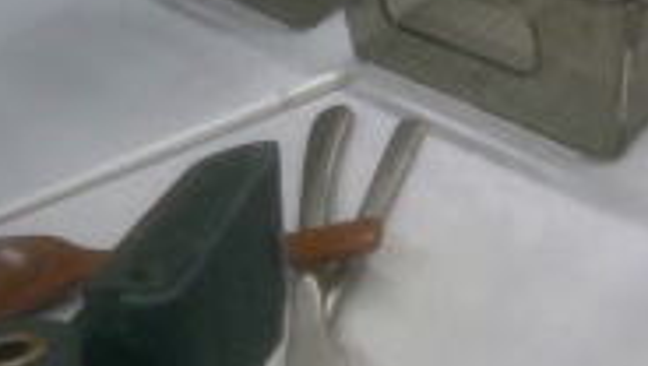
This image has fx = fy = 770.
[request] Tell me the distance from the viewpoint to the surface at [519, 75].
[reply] 11.9 in
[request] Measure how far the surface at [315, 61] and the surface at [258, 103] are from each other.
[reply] 1.6 in
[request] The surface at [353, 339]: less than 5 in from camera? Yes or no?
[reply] no
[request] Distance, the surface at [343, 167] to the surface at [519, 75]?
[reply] 3.3 in
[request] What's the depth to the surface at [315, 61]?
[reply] 15.4 in
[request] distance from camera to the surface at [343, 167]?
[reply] 13.0 in
